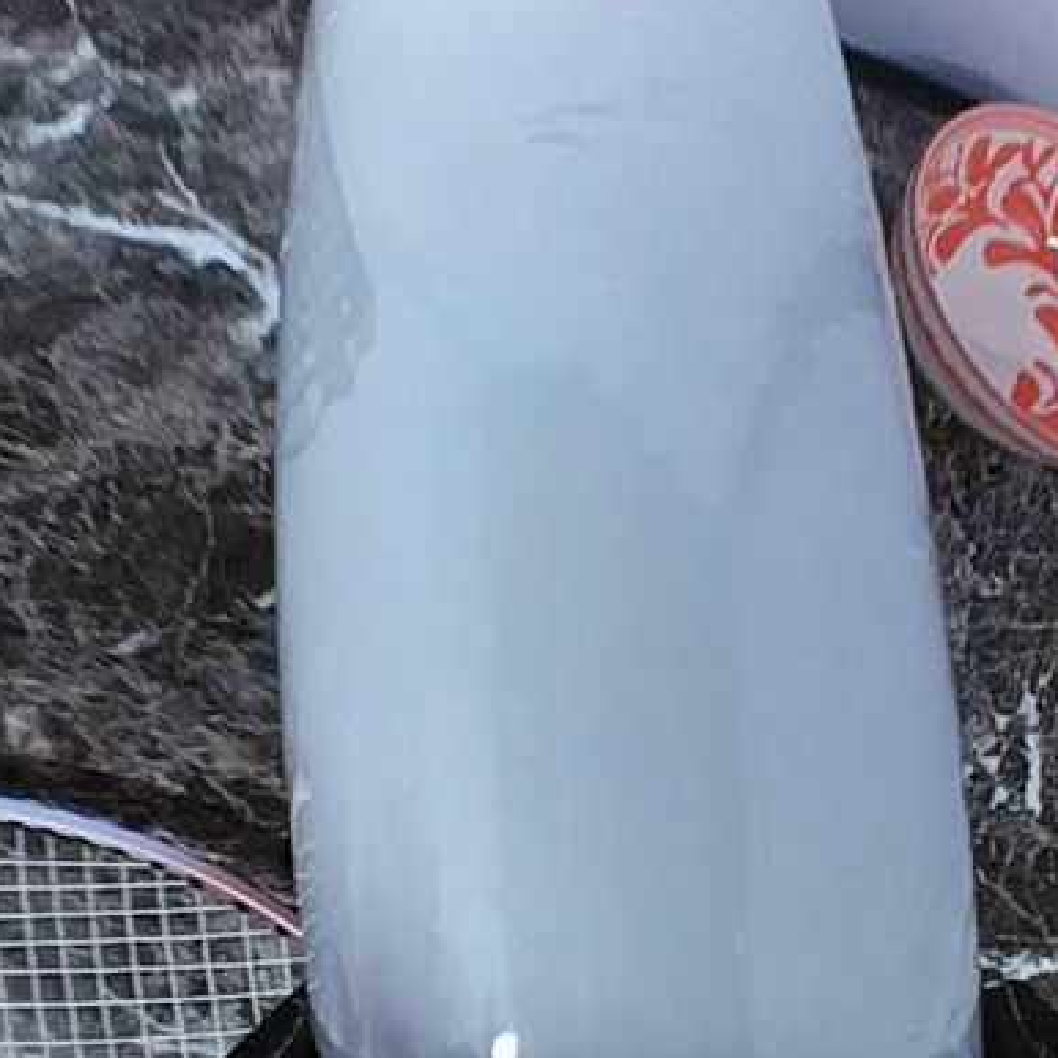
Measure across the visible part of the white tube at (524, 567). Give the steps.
Physical span ~ 5.4 cm
Opposite edges: (280, 584), (928, 540)
Apparent span = sqrt((928 - 280)**2 + (584 - 540)**2) = 649 px
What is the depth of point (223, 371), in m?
0.23
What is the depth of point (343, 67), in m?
0.08
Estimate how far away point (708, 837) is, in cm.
6.2
